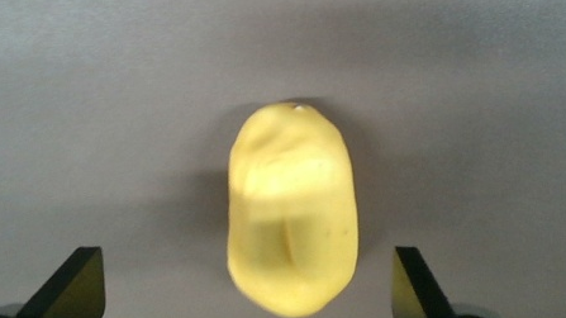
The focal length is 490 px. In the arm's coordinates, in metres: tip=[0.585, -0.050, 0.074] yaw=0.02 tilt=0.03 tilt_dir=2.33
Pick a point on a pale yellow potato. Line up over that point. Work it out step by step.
Pale yellow potato: pixel (291, 189)
Where the gripper would land: (255, 245)
Offset right in the image ≈ 0.014 m
Offset up in the image ≈ 0.024 m
Image right, in the arm's axes = (cos(yaw), sin(yaw)) = (cos(0.02), sin(0.02)) = (1.000, 0.020)
Image up, in the arm's axes = (-sin(yaw), cos(yaw)) = (-0.020, 1.000)
Move = offset right · image right + offset up · image up = 0.014 · (1.000, 0.020) + 0.024 · (-0.020, 1.000) = (0.014, 0.024) m
Goal = tip + move = (0.585, -0.050) + (0.014, 0.024) = (0.599, -0.026) m
Length of the move = √(0.014² + 0.024²) = 0.028 m
Lined up to begin with (within 0.02 m)? 0.028 ≥ 0.02, so no
